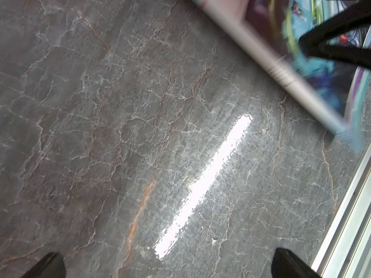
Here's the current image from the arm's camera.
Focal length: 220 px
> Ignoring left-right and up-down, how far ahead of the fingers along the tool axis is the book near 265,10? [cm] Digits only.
18.8
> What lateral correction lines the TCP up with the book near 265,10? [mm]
96 right
